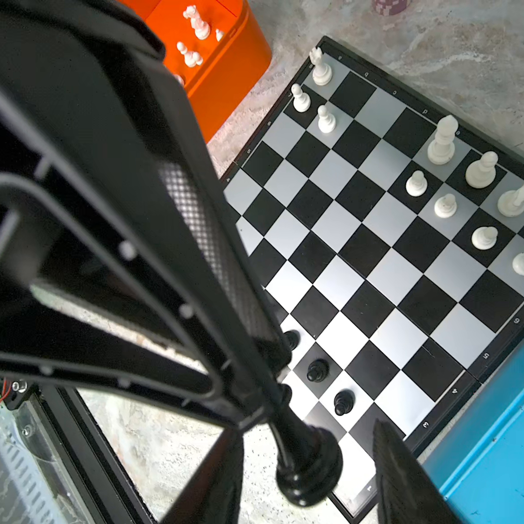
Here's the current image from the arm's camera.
### The board at pixel [369, 307]: nearer than 3in to the end effector's fingertips?
no

